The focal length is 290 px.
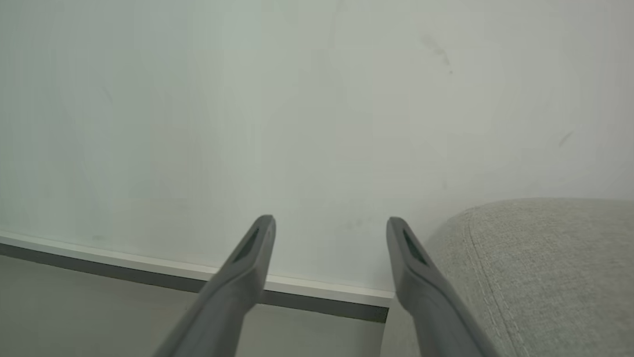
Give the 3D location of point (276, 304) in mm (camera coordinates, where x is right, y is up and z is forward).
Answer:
(-73, -228, 503)

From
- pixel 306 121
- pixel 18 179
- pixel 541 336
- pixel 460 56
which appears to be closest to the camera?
pixel 541 336

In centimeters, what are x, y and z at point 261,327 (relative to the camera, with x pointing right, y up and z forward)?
(-9.3, -24.9, 46.3)

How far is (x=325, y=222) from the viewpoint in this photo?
415mm

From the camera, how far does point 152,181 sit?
45.0 cm

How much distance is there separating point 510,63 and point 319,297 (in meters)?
0.414

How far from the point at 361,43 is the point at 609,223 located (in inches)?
10.21

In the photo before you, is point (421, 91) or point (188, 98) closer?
point (421, 91)

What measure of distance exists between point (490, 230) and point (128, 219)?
0.540 metres

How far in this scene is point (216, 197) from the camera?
436 mm

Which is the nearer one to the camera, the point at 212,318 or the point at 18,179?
the point at 212,318

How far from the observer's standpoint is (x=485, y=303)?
140mm

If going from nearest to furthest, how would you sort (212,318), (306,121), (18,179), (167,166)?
1. (212,318)
2. (306,121)
3. (167,166)
4. (18,179)

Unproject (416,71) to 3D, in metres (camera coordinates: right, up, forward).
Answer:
(0.105, 0.112, 0.306)

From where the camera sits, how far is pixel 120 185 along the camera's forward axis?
466 mm

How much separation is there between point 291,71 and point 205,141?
0.153m

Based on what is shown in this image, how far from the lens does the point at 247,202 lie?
1.406ft

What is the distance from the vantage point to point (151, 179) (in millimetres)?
448

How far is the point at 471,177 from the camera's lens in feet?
1.110

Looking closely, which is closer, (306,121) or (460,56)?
(460,56)

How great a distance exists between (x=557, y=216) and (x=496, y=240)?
0.043 m

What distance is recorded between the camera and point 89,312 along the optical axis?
0.487 m

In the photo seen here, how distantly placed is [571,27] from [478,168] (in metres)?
0.157
